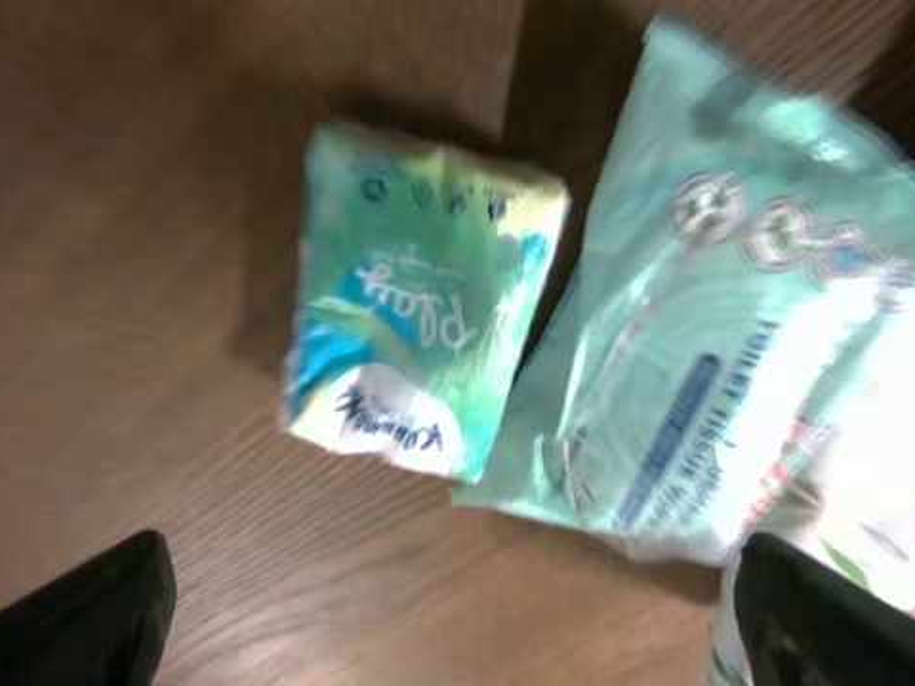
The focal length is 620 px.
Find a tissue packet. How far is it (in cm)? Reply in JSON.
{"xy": [433, 227], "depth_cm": 12.4}
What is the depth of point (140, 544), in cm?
8.7
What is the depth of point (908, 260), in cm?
12.9
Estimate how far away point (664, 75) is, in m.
0.121
